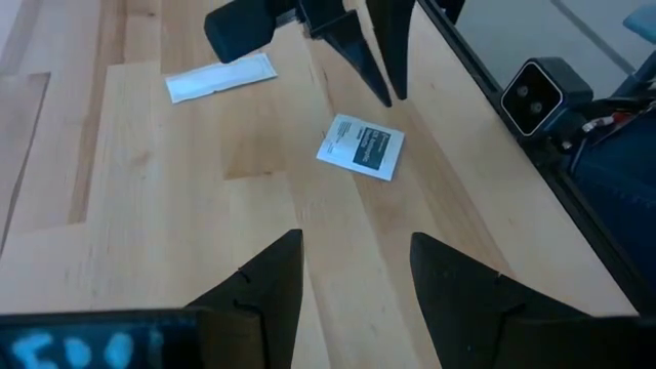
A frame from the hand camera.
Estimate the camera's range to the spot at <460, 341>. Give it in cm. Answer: 7.5 cm.
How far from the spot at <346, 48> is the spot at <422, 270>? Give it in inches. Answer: 6.3 in.
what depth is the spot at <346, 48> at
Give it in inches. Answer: 8.2 in.
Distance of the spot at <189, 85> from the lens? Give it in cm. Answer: 27.9 cm.
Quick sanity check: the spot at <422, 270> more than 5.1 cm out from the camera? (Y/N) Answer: Y.
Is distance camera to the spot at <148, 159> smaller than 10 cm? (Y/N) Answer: N.
